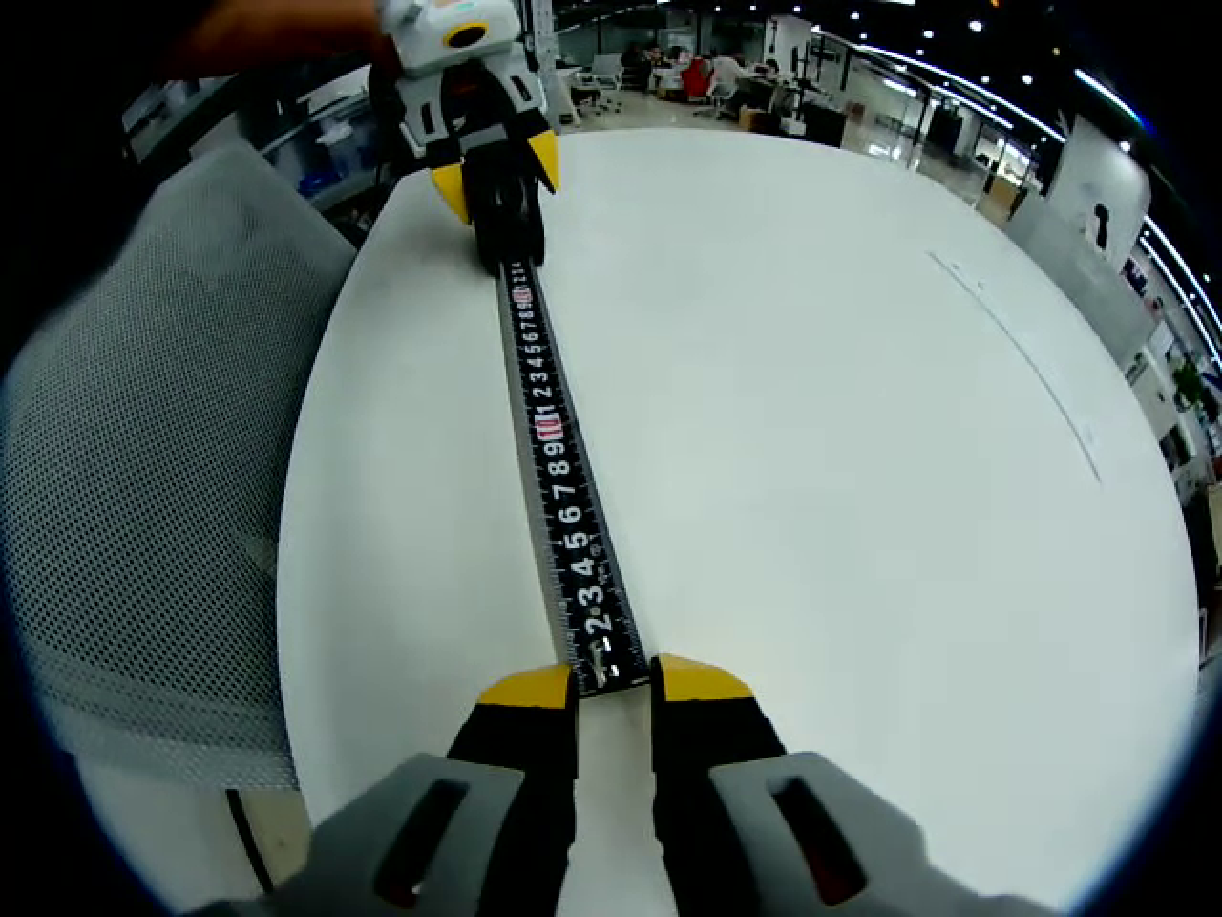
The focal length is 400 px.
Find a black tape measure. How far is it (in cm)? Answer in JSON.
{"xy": [583, 587], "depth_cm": 12.7}
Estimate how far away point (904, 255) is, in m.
0.28
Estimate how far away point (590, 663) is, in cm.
11.1
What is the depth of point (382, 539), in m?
0.15
